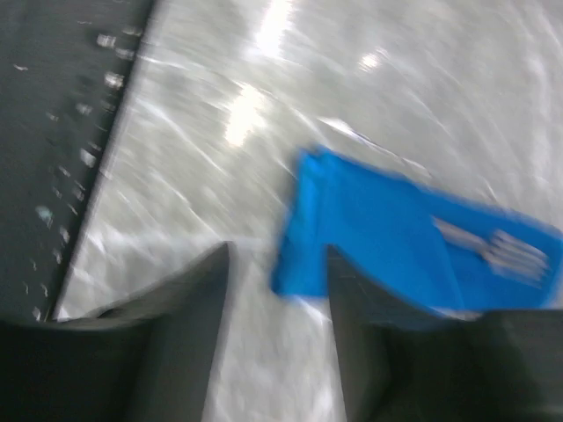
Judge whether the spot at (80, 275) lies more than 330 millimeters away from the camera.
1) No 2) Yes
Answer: 1)
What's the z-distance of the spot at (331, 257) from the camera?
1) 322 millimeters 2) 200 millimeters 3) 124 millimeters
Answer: 3)
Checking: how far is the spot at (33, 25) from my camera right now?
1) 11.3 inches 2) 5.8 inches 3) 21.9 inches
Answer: 2)
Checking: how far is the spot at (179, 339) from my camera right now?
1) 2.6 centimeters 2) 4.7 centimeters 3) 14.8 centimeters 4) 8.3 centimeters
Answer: 4)
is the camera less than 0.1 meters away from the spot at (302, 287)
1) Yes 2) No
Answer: 2)
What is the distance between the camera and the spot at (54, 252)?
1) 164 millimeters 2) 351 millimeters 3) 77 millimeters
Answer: 1)
